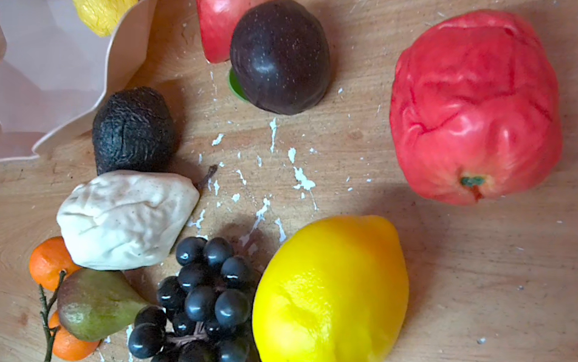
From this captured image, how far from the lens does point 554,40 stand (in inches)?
7.76

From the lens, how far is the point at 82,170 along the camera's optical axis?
426 mm

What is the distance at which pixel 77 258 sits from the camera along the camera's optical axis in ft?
0.924

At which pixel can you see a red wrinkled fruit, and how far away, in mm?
(476, 107), 142 mm

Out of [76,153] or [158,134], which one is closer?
[158,134]

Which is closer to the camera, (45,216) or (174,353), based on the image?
(174,353)

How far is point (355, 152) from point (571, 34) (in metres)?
0.122

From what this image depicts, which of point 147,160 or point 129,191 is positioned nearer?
point 129,191

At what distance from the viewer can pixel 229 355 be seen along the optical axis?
0.214m

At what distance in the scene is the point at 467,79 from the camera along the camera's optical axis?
149 mm

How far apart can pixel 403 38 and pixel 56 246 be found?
0.309 m

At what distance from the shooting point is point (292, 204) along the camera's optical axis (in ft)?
0.869

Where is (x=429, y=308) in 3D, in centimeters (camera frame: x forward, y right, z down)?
(19.8, 7.1, 6.0)

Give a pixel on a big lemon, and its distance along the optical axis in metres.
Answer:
(330, 307), 0.167 metres

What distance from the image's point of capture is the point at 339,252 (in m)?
0.176

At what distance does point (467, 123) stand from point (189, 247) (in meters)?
0.173

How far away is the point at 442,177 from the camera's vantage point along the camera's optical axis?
0.521 ft

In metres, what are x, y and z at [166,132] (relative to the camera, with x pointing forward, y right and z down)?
(0.323, -0.092, -0.033)

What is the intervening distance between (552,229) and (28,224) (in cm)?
49.0
